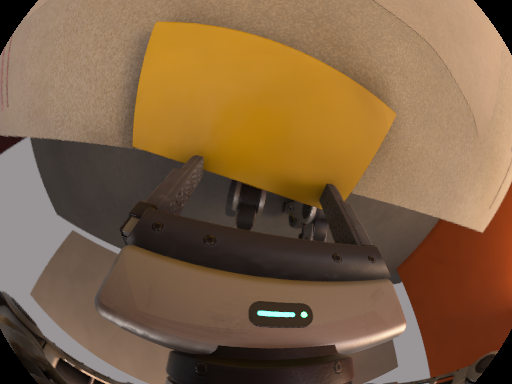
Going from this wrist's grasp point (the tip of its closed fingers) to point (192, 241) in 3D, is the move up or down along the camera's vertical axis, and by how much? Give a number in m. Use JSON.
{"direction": "down", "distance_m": 0.028}

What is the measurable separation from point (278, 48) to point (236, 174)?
0.108m

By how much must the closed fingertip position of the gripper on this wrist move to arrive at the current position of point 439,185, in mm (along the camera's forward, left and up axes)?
(11, -276, -1)

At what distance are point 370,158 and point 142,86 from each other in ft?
0.690

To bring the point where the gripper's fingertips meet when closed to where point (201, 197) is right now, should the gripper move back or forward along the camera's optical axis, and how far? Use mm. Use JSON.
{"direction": "forward", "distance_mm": 916}

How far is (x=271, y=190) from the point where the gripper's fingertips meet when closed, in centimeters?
1.3

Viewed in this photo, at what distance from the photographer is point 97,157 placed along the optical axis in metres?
0.922

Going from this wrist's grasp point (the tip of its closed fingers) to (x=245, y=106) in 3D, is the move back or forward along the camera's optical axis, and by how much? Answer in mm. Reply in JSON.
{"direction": "back", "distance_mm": 33}

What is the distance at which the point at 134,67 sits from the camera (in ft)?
0.368

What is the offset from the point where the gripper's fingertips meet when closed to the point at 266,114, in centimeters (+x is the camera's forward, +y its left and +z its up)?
(-3.0, 0.0, 4.6)

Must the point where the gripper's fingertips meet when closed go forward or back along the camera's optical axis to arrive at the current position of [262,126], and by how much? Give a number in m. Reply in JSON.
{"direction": "back", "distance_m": 0.025}

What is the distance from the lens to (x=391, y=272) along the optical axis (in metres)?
1.609

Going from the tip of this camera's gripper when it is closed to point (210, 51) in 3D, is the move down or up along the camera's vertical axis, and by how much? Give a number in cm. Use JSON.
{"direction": "up", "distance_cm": 9.0}

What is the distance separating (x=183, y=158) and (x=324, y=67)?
13.7 centimetres

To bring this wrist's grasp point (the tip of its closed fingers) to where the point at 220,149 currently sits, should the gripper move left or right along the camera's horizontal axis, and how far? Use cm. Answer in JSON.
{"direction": "left", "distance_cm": 3.7}

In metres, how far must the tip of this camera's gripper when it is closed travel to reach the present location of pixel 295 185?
0.028

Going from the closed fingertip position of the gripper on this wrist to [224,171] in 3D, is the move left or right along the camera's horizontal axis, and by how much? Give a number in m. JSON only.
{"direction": "left", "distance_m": 0.035}

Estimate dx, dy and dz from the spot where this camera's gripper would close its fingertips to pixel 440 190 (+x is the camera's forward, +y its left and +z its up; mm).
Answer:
(16, -288, -9)

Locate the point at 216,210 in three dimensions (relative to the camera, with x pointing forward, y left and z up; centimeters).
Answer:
(112.0, 25.8, -12.1)

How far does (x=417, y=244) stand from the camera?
51.62 inches
